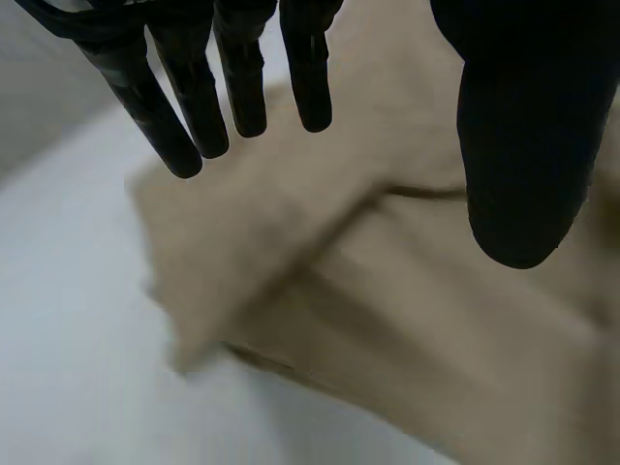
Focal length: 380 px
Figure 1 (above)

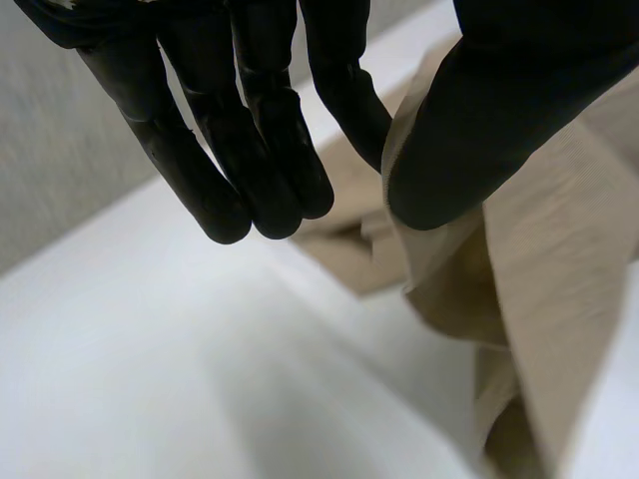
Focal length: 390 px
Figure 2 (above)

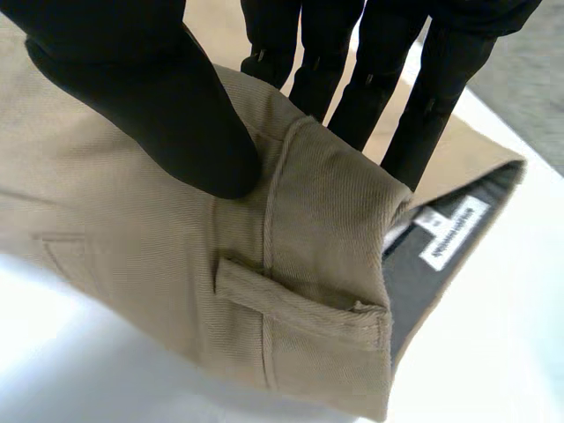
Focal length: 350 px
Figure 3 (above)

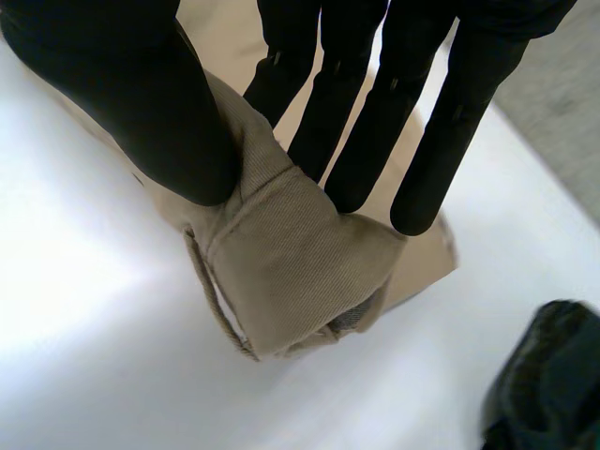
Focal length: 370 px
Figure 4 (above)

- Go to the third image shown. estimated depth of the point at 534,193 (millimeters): 446
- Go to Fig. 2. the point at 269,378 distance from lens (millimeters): 295
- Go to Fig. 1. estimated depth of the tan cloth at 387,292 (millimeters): 254
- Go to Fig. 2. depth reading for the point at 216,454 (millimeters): 264
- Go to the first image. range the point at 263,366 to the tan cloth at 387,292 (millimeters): 95
